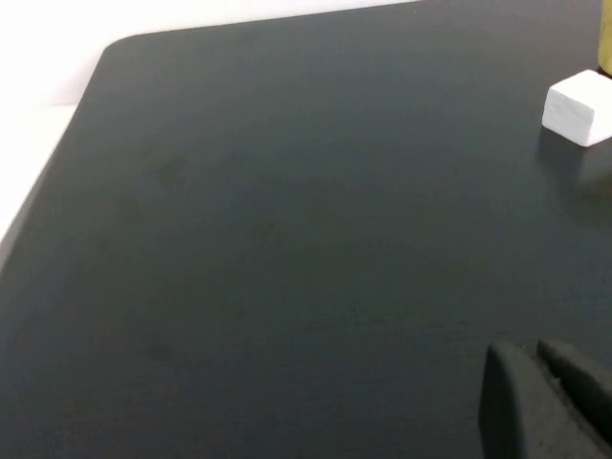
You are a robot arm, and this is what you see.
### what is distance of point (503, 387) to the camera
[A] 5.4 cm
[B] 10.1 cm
B

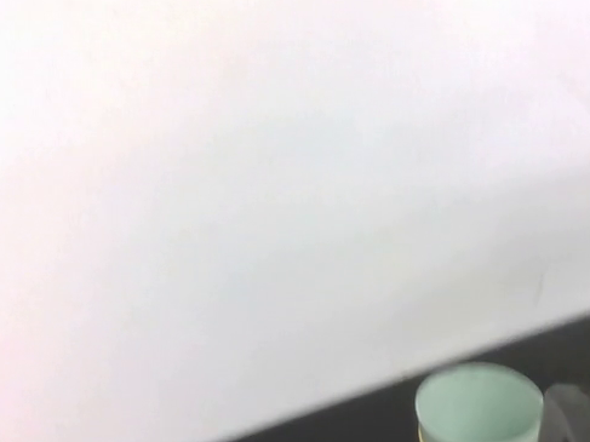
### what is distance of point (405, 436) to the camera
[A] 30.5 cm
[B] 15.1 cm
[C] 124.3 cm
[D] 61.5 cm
D

